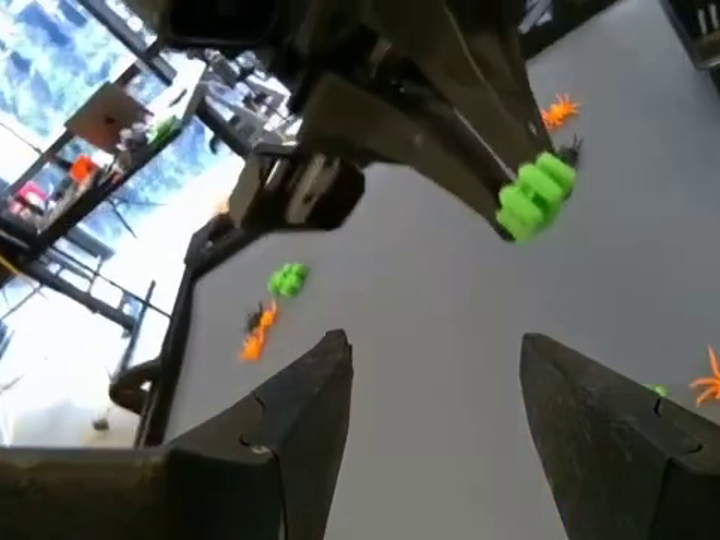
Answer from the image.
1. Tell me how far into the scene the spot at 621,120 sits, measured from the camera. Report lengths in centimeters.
33 cm
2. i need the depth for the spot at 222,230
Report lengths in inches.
24 in
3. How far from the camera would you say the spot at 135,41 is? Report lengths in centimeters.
280 cm
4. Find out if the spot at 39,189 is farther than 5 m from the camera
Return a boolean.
false
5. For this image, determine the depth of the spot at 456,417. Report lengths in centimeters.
28 cm
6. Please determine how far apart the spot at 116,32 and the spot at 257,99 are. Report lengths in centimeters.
102 cm
